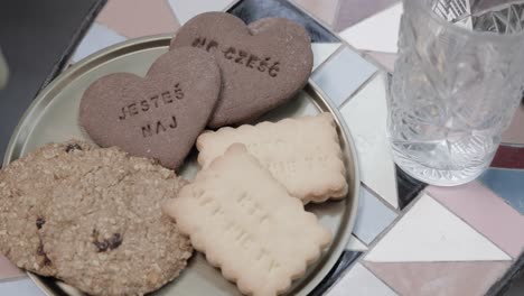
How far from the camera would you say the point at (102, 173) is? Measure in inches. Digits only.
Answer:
19
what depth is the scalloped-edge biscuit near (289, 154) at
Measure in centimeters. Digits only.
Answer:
50
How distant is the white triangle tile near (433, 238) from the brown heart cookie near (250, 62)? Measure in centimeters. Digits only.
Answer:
12
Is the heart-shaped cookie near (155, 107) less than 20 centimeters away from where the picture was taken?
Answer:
Nope
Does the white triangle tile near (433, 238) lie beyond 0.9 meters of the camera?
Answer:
Nope
